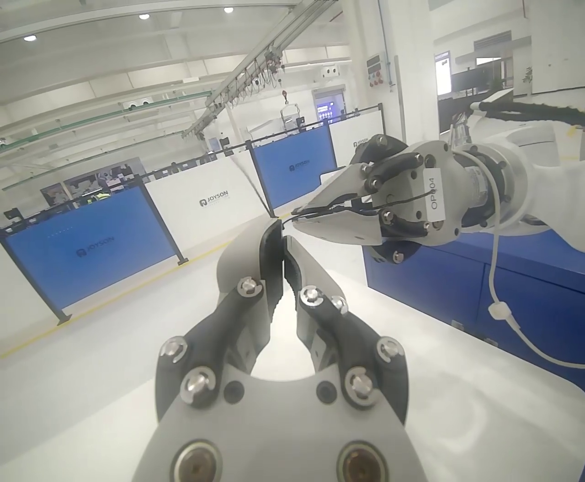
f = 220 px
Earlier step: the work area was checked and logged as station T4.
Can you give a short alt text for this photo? Two robot grippers meeting in a bright workshop
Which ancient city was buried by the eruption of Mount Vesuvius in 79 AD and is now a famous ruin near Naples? Pompeii
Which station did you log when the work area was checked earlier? The work area was logged as station T4.
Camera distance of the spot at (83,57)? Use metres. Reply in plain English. Its depth is about 3.83m.
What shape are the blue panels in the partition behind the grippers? The blue panels are rectangular.
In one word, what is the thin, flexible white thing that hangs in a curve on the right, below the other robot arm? Cable
